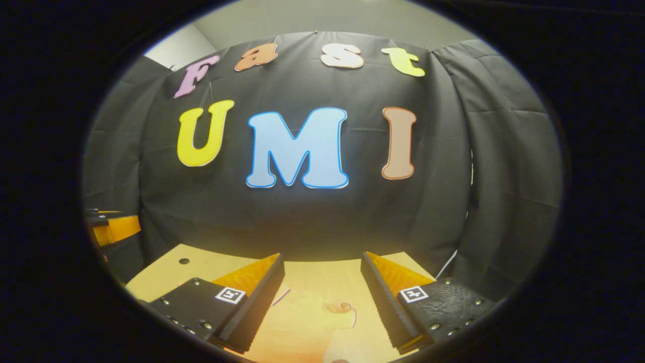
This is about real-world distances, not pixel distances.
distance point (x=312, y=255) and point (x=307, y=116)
Straight-line distance, point (x=312, y=255) to point (x=307, y=116): 633 millimeters.
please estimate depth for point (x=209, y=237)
From the viewpoint of this photo, point (x=209, y=237) is 561 millimeters away.
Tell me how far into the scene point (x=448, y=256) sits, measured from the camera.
Point (x=448, y=256) lies at roughly 609 millimeters from the camera.
